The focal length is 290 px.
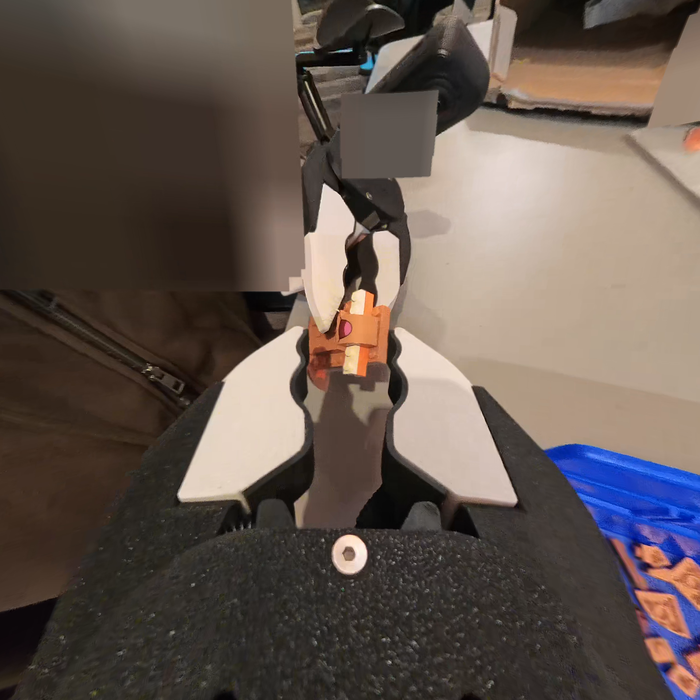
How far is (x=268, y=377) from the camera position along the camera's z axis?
0.095 meters

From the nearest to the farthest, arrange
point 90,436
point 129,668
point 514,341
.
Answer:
point 129,668 → point 90,436 → point 514,341

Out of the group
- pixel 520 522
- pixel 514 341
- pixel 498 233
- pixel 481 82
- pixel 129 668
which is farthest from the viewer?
pixel 498 233

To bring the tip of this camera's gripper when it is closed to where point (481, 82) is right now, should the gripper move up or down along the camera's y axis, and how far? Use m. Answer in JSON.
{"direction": "up", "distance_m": 0.137}

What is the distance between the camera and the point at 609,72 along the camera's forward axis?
0.350m

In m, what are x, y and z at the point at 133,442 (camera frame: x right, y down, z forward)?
(-0.151, 0.064, 0.205)

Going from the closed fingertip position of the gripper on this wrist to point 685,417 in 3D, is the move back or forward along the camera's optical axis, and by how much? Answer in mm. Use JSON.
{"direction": "forward", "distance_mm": 41}

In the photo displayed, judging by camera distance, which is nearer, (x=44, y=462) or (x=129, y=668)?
(x=129, y=668)

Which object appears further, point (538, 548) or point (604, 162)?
point (604, 162)

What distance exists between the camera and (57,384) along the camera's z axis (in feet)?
0.577

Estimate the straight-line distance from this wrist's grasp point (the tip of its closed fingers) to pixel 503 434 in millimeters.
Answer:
84

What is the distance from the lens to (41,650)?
0.042m

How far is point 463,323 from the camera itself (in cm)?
25.0

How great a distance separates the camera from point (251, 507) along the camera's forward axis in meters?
0.064

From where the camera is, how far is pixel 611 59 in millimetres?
361

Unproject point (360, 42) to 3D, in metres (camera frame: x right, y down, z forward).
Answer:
(0.014, -0.415, 0.396)

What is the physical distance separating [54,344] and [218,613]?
0.216m

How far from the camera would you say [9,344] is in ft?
0.528

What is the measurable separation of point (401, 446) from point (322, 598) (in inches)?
1.44

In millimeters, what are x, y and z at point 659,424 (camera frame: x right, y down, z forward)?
(197, 47, 187)

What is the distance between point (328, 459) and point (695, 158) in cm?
42.0

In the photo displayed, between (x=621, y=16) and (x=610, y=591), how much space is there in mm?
664

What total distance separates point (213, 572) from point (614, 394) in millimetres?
254

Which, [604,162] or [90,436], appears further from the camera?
[604,162]

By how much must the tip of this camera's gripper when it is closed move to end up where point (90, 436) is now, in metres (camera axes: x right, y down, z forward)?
(-0.161, 0.063, 0.039)

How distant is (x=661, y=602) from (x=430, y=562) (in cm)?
19.4

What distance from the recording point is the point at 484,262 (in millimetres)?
273
